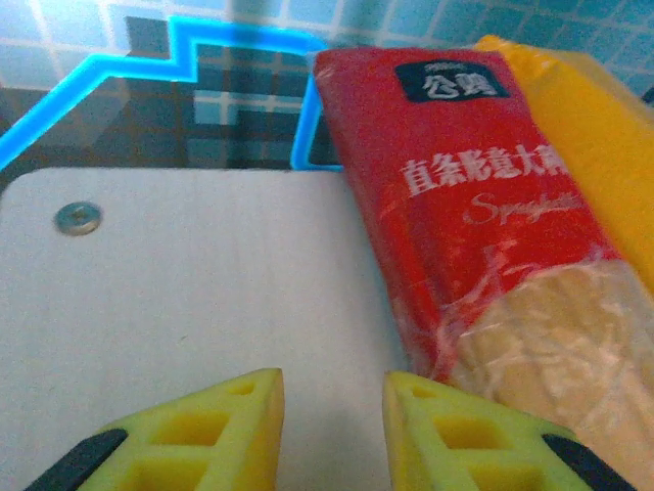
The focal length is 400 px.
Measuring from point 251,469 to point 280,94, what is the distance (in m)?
0.308

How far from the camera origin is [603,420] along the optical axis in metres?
0.090

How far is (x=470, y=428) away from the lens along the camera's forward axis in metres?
0.069

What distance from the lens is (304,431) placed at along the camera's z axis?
0.324ft

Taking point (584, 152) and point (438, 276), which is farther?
point (584, 152)

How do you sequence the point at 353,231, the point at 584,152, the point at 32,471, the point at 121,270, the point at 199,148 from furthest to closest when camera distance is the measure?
the point at 199,148
the point at 584,152
the point at 353,231
the point at 121,270
the point at 32,471

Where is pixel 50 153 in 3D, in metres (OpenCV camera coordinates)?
(-0.233, -0.077, 0.332)

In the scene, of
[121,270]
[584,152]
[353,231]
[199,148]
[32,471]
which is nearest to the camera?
[32,471]

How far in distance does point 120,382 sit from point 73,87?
277mm

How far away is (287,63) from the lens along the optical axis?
0.995ft

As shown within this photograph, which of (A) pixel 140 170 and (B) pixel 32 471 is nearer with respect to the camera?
(B) pixel 32 471

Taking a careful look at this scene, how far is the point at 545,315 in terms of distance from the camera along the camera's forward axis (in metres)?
0.098

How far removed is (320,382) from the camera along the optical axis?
0.106m

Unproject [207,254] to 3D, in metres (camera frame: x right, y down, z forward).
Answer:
(-0.035, 0.003, 0.118)

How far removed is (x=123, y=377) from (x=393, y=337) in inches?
2.87

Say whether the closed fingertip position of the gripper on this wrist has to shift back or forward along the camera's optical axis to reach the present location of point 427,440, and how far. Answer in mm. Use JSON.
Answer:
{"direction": "back", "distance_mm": 33}

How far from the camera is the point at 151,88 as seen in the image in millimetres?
299

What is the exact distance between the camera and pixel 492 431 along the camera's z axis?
0.218 ft

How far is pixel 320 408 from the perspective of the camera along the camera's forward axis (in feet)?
0.336

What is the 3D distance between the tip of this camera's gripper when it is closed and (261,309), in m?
0.032

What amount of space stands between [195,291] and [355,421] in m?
0.056

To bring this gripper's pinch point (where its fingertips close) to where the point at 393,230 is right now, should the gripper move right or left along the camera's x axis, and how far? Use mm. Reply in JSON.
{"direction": "right", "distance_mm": 18}

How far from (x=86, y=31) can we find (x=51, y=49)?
0.094 ft

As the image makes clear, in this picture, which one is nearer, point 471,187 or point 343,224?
point 471,187

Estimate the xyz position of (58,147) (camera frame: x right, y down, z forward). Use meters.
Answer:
(-0.223, -0.081, 0.328)

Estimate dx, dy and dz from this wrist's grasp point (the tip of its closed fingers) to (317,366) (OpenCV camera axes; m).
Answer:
(-0.004, -0.001, 0.015)
